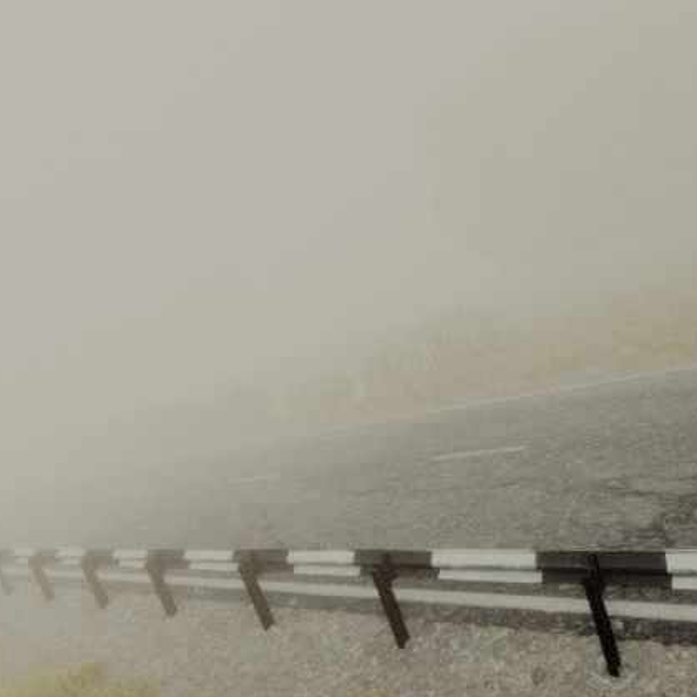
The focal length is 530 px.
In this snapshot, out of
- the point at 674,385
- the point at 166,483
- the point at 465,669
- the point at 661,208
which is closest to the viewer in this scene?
the point at 465,669

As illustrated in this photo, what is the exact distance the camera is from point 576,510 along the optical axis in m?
5.82

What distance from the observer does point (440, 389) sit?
15624 mm

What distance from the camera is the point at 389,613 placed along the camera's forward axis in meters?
4.88

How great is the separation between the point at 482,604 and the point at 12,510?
21.2 m

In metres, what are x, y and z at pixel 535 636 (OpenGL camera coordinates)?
(1.65, -2.55, -4.34)

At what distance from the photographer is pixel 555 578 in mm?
4083

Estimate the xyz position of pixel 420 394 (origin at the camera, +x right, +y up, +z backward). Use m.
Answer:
(2.34, -1.50, -16.58)

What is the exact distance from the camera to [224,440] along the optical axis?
847 inches

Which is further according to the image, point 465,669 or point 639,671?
point 465,669

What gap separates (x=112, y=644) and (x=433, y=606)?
486cm

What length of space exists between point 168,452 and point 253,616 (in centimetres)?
1737

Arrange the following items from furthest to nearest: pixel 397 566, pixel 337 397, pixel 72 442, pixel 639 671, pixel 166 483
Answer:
pixel 72 442 → pixel 337 397 → pixel 166 483 → pixel 397 566 → pixel 639 671

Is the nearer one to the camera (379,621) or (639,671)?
(639,671)

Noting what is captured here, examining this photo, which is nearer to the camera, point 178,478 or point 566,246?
point 178,478

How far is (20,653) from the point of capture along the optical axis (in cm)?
818

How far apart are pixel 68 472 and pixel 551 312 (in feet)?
81.6

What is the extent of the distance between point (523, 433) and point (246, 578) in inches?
206

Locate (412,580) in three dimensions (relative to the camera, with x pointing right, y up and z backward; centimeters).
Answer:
(74, -265, -578)

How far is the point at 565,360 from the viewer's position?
1341 cm

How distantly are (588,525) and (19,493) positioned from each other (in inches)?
1049
